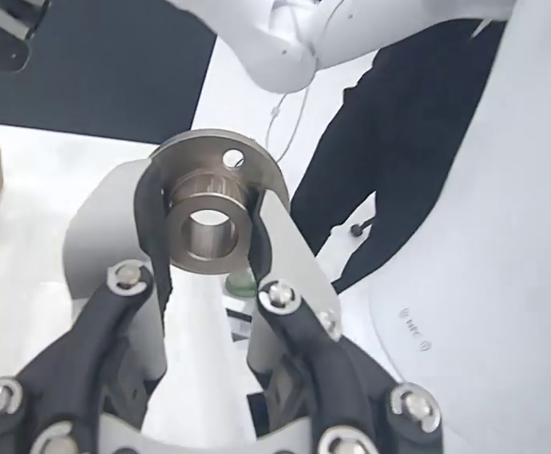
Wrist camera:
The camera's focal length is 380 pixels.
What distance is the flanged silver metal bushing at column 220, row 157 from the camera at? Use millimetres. 119
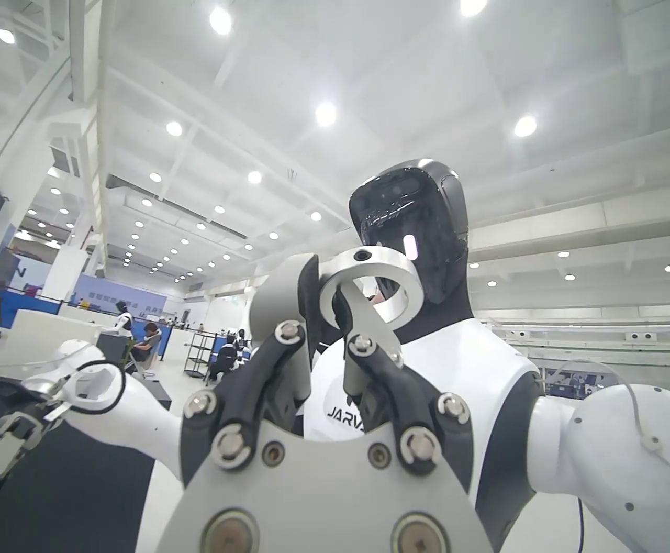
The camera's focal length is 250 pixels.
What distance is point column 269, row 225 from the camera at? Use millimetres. 6857
